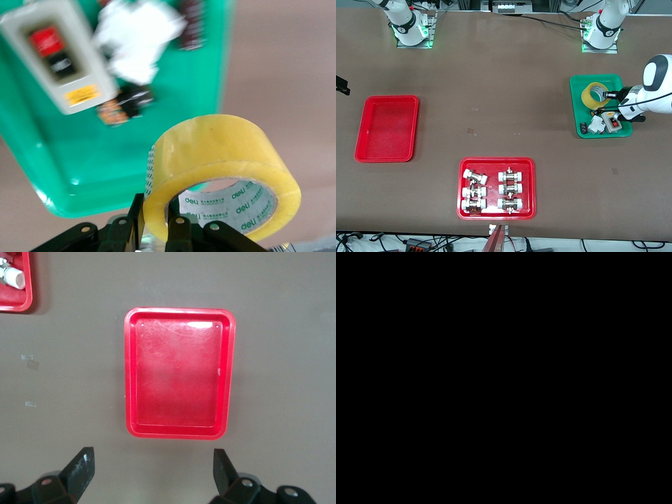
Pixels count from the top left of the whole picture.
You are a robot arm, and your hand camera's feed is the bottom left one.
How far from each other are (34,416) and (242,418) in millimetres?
586

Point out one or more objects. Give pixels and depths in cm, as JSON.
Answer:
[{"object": "tray", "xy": [178, 373], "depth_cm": 53.6}]

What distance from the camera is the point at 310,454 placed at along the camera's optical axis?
57.4 cm

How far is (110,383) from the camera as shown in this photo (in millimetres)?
548

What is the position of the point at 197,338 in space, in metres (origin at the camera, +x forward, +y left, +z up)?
(0.518, -0.071, 0.103)

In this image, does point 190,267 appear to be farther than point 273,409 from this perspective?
No

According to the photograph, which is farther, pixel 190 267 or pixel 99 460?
pixel 99 460

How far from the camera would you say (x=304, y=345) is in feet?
1.687

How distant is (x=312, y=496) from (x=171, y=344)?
23.97 inches

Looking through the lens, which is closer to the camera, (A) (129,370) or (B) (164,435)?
(A) (129,370)

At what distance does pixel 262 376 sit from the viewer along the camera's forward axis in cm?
53.3

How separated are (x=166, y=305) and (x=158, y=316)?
0.112 feet

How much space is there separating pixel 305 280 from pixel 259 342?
17.7cm

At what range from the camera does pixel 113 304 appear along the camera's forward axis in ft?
1.665

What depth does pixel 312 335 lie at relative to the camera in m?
0.509

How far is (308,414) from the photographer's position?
1.806 feet

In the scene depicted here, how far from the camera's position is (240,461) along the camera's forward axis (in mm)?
583

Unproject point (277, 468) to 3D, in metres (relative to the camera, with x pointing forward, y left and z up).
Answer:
(0.584, -0.312, -0.259)
